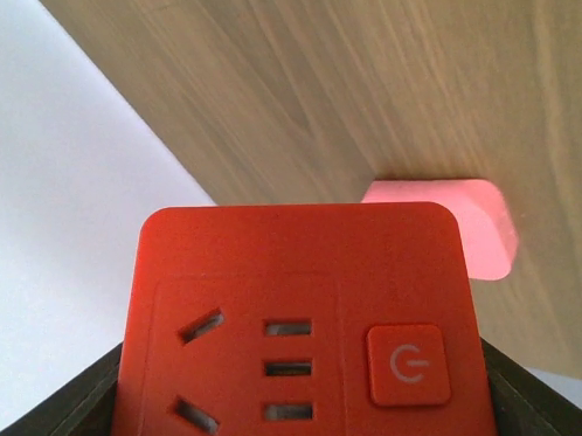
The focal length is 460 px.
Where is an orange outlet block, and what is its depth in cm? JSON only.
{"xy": [302, 339], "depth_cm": 7.3}
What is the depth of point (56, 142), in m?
0.276
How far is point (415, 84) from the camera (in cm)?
17.1
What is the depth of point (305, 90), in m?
0.203
